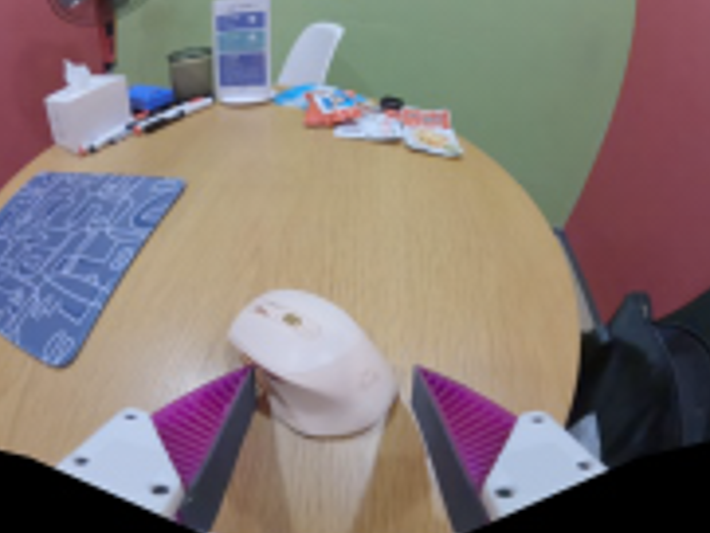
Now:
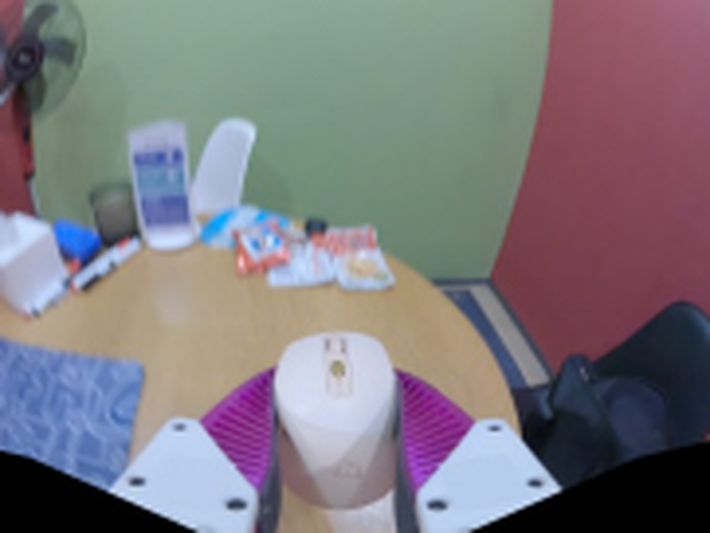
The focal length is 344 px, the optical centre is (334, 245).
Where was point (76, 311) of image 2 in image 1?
[133, 147]
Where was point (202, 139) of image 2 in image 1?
[290, 41]
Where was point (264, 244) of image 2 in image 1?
[336, 102]
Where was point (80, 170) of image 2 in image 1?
[164, 67]
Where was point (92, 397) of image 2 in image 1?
[122, 206]
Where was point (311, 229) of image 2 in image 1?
[386, 105]
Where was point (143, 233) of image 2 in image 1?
[217, 91]
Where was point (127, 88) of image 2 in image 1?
out of view
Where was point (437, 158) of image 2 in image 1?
[526, 91]
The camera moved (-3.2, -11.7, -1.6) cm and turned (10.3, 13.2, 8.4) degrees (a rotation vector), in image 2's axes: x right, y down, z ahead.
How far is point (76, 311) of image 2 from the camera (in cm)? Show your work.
In image 1: (133, 147)
Lens distortion: too large to triangulate
Depth ≈ 37.8 cm
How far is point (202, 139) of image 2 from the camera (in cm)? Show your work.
In image 1: (290, 41)
Lens distortion: too large to triangulate
Depth ≈ 121.2 cm
